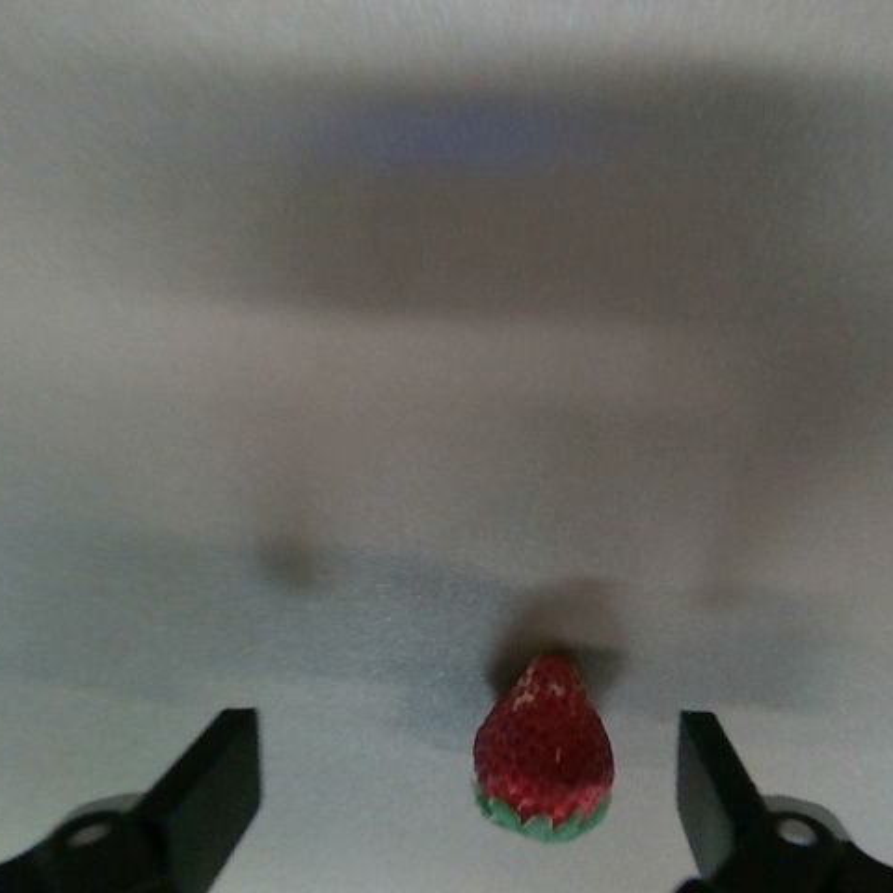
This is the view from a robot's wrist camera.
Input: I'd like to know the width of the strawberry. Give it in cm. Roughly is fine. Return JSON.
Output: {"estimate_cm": 3}
